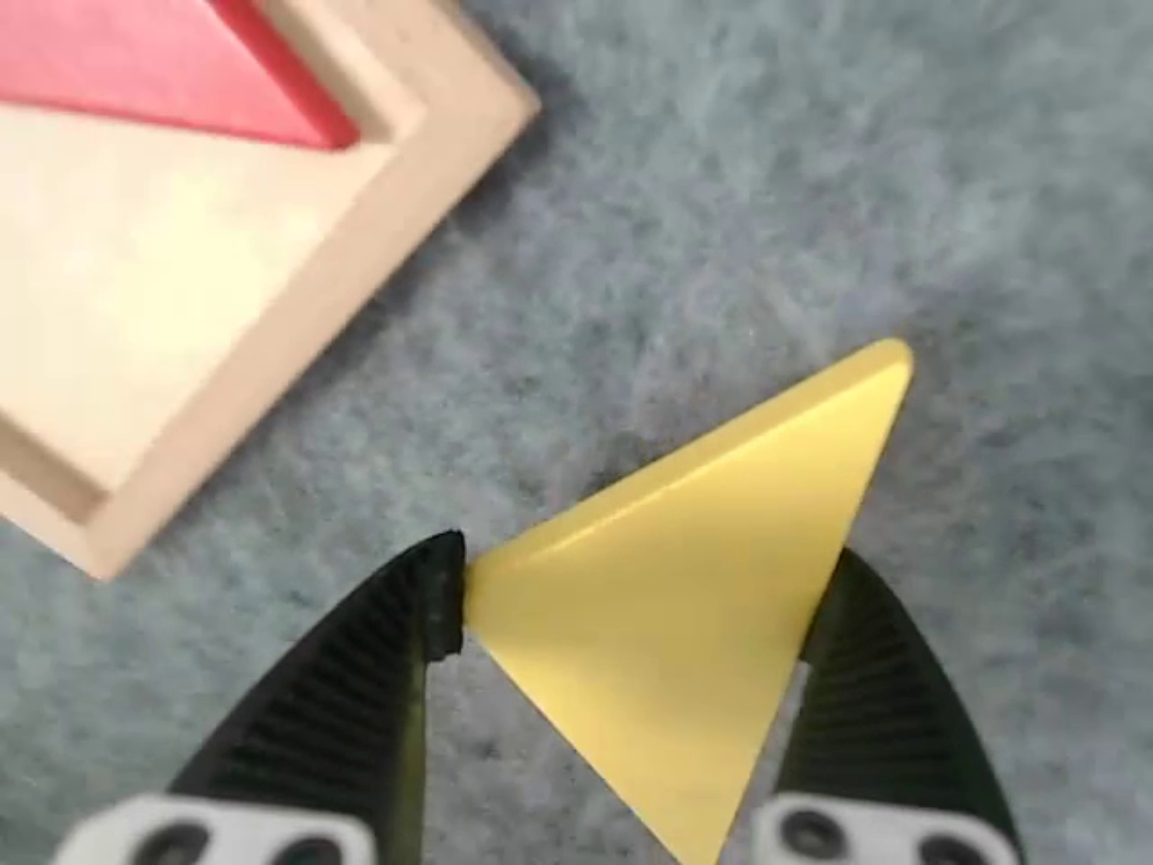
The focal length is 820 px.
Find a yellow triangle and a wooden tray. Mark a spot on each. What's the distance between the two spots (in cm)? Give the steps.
Yellow triangle: at (645, 613), depth ≈ 12.2 cm
Wooden tray: at (186, 265), depth ≈ 13.2 cm
Offset in the image plane ≈ 9.1 cm
Depth offset = 13.2 - 12.2 = 1.0 cm
Straight-line distance = √(offset in the image plane² + depth offset²) = √(9.1² + 1.0²) = 9.2 cm
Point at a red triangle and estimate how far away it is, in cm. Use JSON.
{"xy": [193, 63], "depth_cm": 10.8}
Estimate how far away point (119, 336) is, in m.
0.140
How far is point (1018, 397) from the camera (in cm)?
13.4
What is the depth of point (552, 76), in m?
0.115
